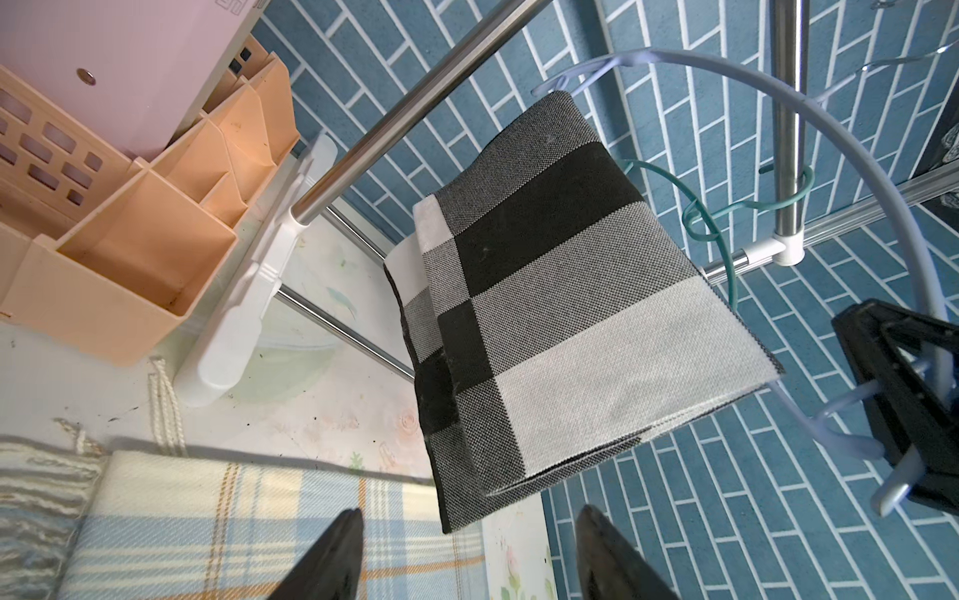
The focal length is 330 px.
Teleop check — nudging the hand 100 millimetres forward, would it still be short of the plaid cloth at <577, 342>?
yep
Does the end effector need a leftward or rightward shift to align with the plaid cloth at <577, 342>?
right
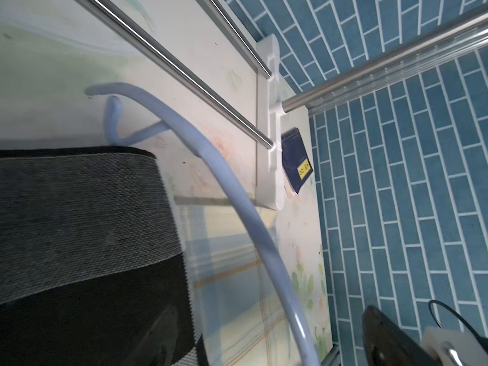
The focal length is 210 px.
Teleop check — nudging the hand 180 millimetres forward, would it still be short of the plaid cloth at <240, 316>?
nope
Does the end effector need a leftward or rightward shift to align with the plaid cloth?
left
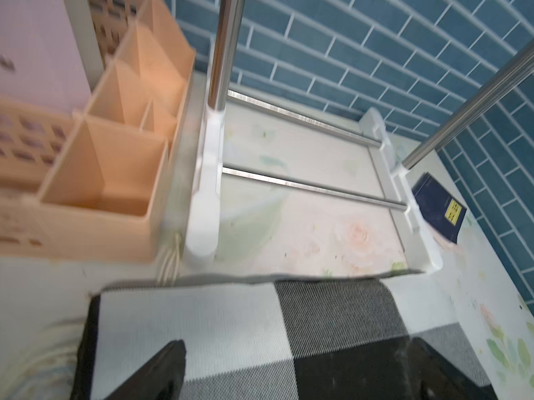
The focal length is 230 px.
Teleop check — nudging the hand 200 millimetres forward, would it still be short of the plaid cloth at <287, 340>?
nope
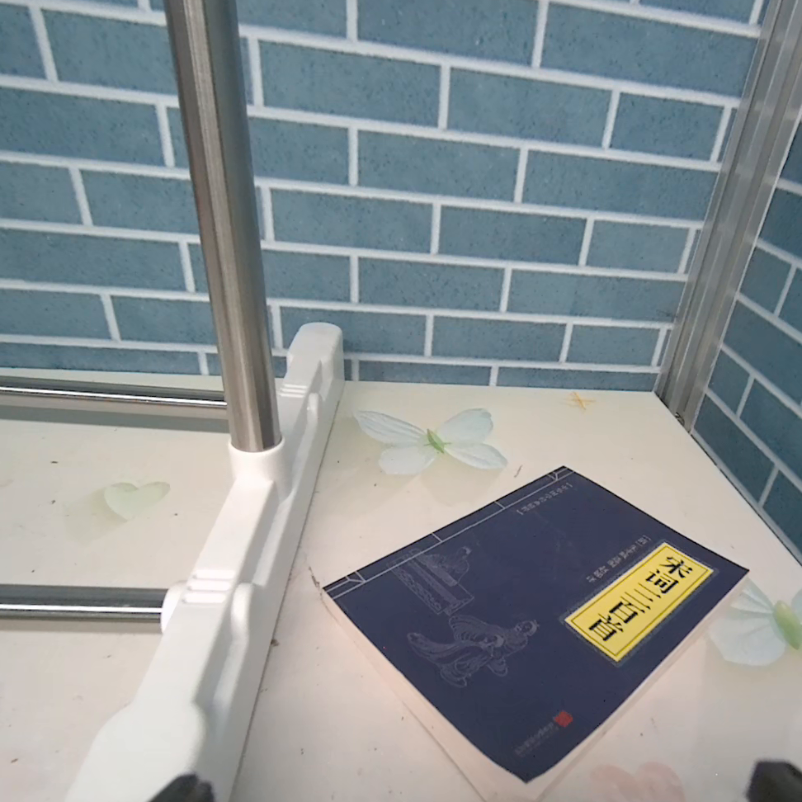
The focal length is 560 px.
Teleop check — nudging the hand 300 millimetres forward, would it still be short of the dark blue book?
nope
